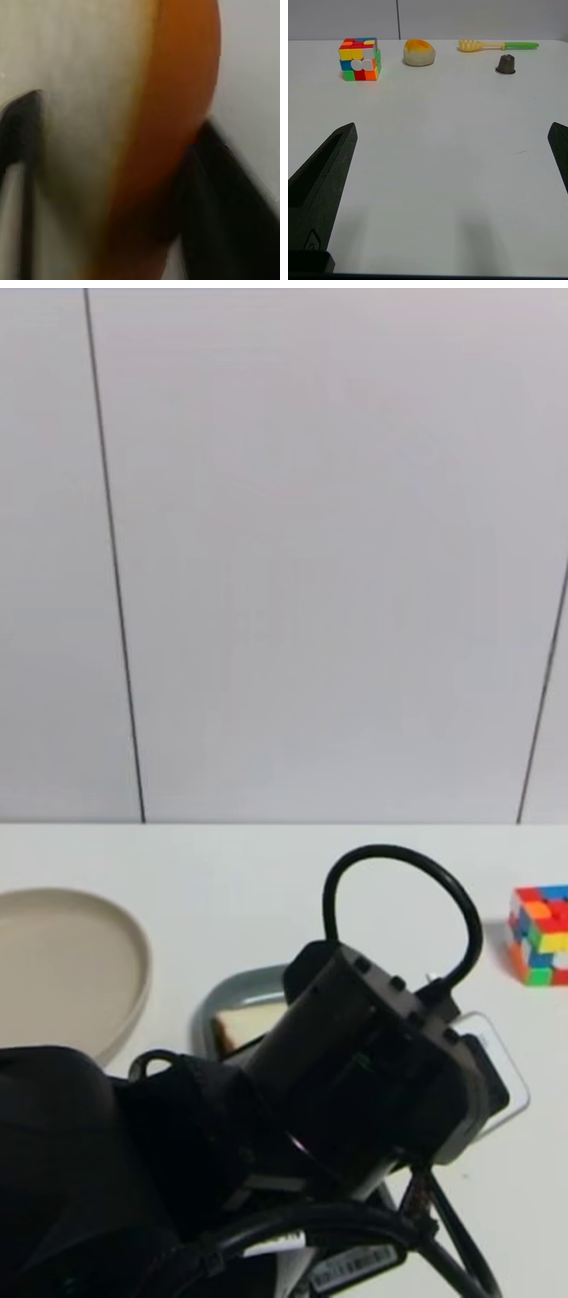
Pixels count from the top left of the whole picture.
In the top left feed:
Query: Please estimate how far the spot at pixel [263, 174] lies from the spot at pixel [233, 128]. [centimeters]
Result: About 1.4 centimeters.
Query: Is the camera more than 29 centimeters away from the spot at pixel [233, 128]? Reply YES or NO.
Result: NO.
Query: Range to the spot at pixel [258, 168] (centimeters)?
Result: About 15.6 centimeters.
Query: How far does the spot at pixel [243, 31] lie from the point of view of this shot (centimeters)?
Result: About 15.6 centimeters.
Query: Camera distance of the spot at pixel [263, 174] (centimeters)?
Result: About 15.6 centimeters.
